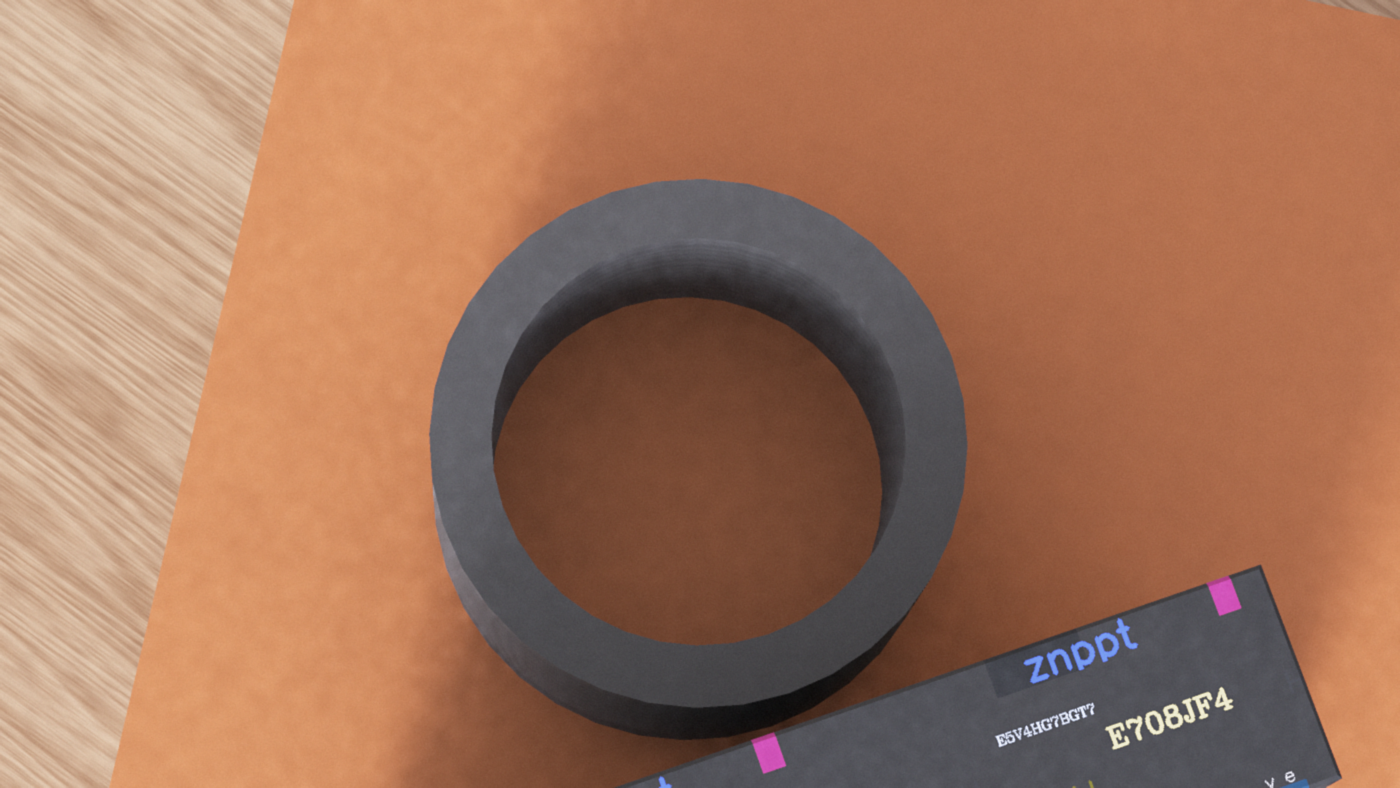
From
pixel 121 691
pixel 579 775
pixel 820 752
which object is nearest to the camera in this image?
pixel 820 752

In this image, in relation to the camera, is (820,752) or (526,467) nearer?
(820,752)

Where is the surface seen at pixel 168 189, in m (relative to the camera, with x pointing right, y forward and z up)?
(-0.165, 1.275, 0.063)

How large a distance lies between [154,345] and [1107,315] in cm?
51.6

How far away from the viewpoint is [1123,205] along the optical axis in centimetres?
81.7

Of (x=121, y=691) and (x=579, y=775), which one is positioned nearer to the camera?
(x=579, y=775)

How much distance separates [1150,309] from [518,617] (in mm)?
150

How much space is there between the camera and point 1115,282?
81.3 cm

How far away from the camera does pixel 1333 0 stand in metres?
1.31

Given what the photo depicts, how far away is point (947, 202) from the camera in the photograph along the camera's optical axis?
81.5cm

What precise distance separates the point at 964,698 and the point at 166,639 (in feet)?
0.55

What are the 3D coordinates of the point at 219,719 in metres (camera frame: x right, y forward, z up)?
(-0.092, 0.787, -0.062)

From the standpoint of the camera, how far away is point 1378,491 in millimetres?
807

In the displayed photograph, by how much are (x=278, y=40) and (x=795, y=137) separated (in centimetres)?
49.7

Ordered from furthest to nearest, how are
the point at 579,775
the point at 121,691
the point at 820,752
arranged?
the point at 121,691, the point at 579,775, the point at 820,752

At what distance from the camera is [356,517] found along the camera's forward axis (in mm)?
796

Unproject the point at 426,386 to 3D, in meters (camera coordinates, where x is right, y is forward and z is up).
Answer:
(-0.053, 0.802, 0.001)

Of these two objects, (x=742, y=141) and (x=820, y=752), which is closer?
(x=820, y=752)

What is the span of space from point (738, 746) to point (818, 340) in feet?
0.40

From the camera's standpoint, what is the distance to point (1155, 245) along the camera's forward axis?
81.5 centimetres

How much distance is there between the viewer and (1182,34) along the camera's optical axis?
824 millimetres

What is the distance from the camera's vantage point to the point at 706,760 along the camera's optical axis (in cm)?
70.4

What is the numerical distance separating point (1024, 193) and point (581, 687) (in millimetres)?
142
